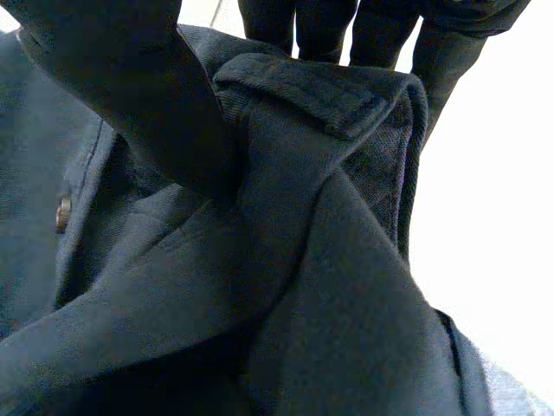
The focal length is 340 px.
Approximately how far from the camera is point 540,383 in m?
0.460

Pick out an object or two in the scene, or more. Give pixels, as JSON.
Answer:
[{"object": "small button", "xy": [61, 213]}]

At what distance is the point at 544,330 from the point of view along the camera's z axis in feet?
1.508

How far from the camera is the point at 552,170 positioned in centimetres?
45.6

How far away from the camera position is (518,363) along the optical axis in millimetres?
472
